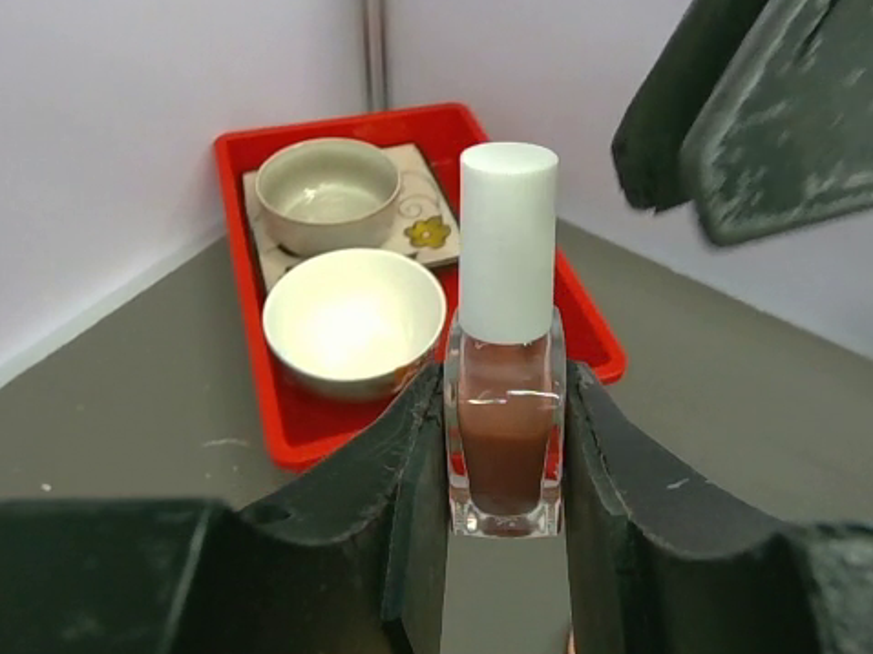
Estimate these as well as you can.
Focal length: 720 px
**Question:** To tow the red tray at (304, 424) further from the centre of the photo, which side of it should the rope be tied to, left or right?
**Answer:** left

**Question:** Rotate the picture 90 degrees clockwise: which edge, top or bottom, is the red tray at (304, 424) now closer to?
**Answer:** top

